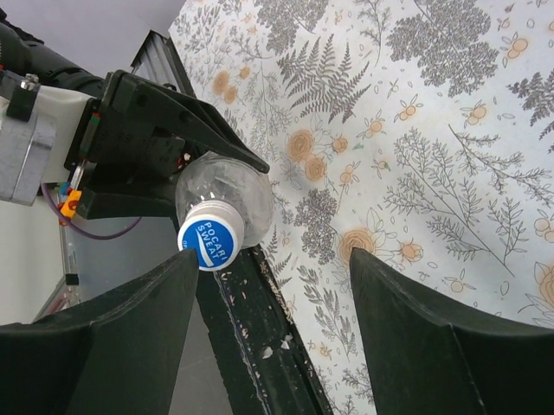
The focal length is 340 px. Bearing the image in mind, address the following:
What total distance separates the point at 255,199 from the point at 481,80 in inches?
9.21

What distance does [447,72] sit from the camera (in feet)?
1.025

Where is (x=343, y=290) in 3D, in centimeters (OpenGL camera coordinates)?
(6.7, -8.1, -34.7)

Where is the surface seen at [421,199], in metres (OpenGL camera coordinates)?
(0.132, 0.011, -0.310)

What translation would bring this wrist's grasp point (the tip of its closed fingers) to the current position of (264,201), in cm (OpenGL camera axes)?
(-0.7, 2.5, -6.6)

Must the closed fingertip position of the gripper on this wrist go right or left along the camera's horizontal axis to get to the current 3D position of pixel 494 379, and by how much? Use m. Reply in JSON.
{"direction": "right", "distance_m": 0.037}

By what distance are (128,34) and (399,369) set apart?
2.729 ft

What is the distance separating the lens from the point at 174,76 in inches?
25.56

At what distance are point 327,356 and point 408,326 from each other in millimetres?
291

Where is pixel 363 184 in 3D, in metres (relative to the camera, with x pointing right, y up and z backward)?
(0.088, 0.028, -0.351)

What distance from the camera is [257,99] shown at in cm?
47.8

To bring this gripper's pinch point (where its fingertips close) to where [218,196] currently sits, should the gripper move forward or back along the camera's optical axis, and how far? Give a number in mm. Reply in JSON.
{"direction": "forward", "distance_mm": 45}

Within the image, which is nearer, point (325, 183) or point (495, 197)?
point (495, 197)

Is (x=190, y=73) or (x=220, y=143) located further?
(x=190, y=73)

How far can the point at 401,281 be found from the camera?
102 mm

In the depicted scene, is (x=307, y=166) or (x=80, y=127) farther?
(x=307, y=166)

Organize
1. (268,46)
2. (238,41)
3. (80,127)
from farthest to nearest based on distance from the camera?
1. (238,41)
2. (268,46)
3. (80,127)

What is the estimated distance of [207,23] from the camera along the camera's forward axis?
1.967 feet

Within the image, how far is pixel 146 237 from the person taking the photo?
61.7 cm

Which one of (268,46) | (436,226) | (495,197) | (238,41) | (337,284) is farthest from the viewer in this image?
(238,41)

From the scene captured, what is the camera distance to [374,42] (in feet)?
1.209

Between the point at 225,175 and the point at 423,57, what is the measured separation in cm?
24.8

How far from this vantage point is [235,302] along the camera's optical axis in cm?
45.0

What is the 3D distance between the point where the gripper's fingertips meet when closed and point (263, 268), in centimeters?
29.8

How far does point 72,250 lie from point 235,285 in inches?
23.99

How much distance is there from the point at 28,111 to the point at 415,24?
0.345 metres

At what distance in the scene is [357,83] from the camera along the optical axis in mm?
375
